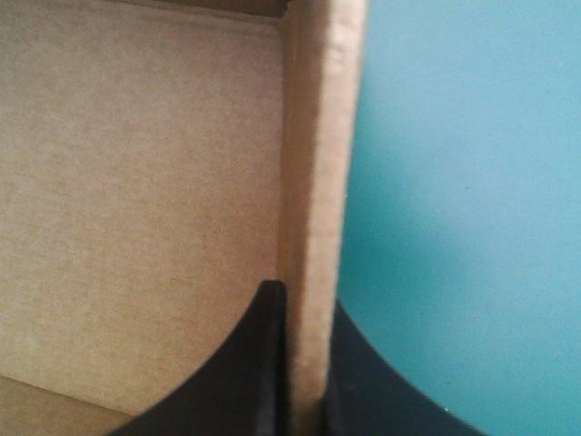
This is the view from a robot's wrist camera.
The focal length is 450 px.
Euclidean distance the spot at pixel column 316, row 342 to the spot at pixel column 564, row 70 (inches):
6.1
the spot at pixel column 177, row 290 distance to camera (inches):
7.1
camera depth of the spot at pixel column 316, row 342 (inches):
3.1
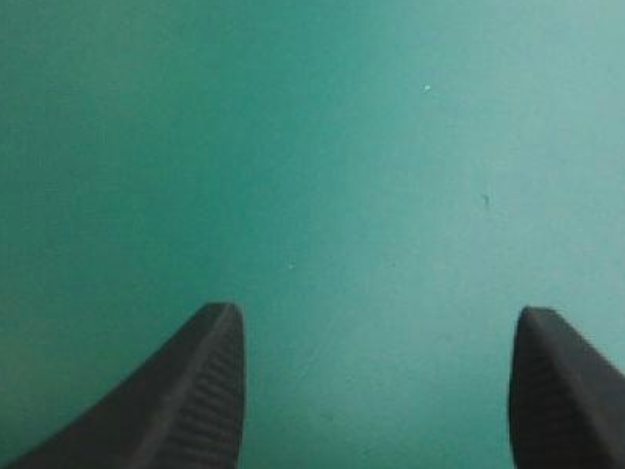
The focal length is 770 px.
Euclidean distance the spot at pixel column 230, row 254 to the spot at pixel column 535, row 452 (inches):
11.0
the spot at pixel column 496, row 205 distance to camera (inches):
13.9
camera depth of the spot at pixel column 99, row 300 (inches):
15.2
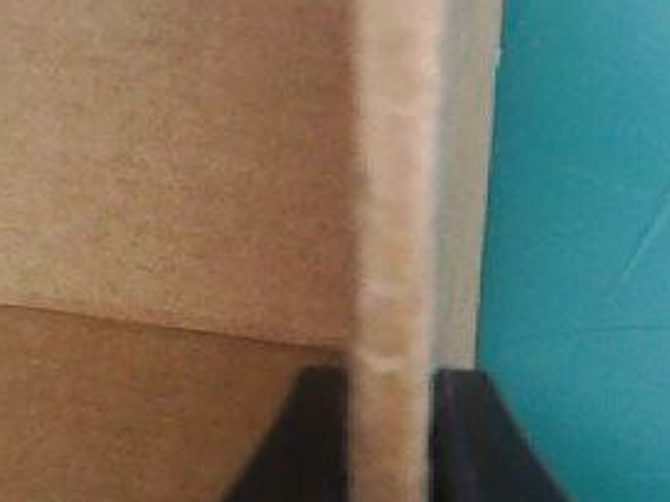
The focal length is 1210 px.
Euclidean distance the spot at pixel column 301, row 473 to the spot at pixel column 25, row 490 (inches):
3.5
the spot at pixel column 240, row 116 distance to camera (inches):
7.8
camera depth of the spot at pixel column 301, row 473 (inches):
3.8
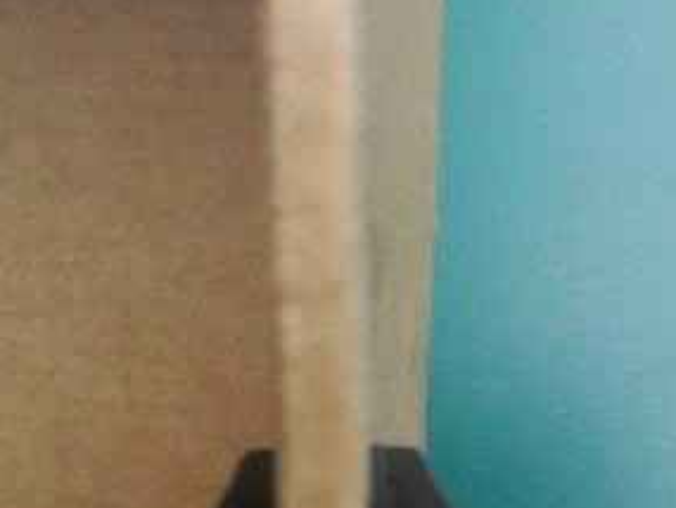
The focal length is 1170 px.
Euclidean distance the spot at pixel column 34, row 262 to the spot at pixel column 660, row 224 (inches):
10.6
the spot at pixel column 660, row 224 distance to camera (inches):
15.3
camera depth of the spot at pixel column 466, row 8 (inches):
16.9
